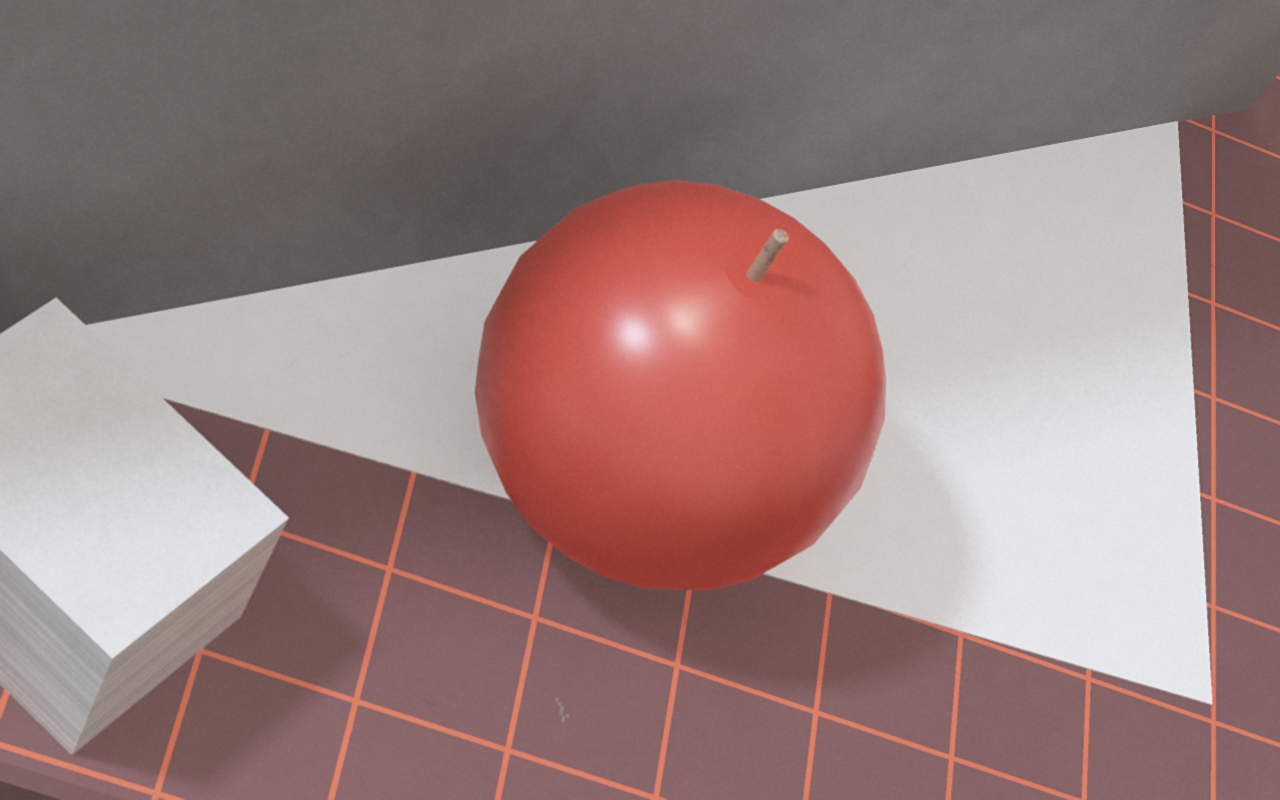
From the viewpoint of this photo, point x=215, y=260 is 41 centimetres away.
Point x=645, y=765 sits 40 centimetres from the camera.
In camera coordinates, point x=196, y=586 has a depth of 35 centimetres.
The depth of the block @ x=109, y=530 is 35 centimetres.
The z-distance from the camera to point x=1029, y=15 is 47 centimetres.
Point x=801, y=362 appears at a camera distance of 38 centimetres.
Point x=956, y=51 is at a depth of 47 centimetres.
